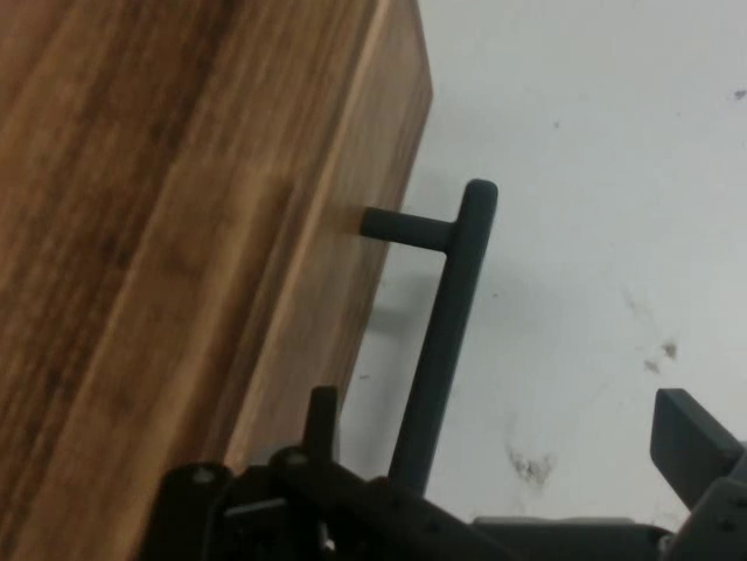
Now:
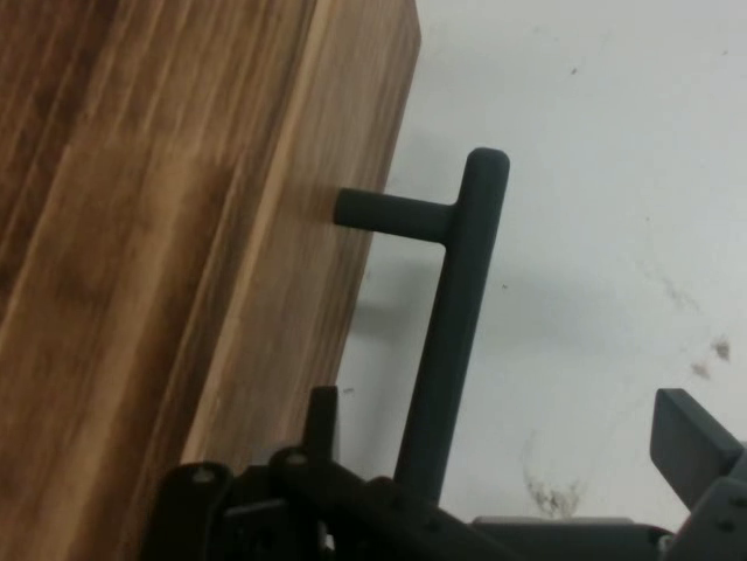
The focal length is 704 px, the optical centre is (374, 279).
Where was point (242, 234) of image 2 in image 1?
[298, 231]
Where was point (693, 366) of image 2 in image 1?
[646, 362]
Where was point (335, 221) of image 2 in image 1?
[361, 232]
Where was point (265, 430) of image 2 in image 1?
[302, 389]
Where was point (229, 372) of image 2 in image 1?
[284, 331]
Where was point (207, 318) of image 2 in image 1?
[271, 289]
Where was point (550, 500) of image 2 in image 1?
[527, 468]
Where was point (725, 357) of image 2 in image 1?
[672, 355]
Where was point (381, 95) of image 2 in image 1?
[399, 137]
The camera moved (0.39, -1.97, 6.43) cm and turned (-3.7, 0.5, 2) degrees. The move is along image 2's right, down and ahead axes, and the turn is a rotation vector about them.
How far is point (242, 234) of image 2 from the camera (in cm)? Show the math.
Match in image 1: (298, 231)
Lens distortion: small
Without the rotation = (298, 231) rotated by (3.7, -0.5, -2) degrees = (289, 188)
Parallax in x = 289 - 242 = 47 px
Pixels from centre = 289 - 374 = -85 px
Depth = (focal length * move right - pixels from centre * move ahead) / parallax = (704 * 0.39 - (-85) * 6.43) / 47 = (274.56 - (-546.55)) / 47 = 821.11 / 47 = 17.5 cm
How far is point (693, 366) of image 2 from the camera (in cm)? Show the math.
Match in image 1: (646, 362)
Lens distortion: small
Without the rotation = (646, 362) rotated by (3.7, -0.5, -2) degrees = (640, 307)
Parallax in y = 307 - 366 = -59 px
Pixels from centre = 307 - 279 = 28 px
Depth = (focal length * move down - pixels from centre * move ahead) / parallax = (704 * (-1.97) - 28 * 6.43) / (-59) = (-1386.88 - 180.04) / (-59) = -1566.92 / (-59) = 26.6 cm
